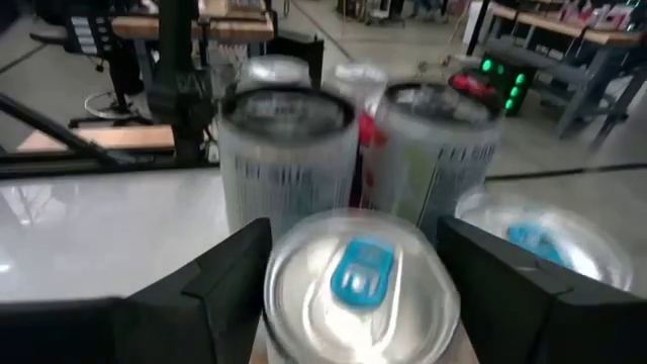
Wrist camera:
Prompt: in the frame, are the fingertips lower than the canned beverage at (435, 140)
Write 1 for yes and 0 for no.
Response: 1.

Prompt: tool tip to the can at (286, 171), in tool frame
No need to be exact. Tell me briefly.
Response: 1 inch left, 1 inch up and 1 inch forward, gripper frame.

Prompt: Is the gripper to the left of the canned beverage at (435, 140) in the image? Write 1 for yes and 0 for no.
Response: 1

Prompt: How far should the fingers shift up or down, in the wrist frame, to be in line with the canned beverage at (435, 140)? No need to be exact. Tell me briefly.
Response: Shift 1 inch up to line up.

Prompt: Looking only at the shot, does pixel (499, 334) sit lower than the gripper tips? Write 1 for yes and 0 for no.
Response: 1.

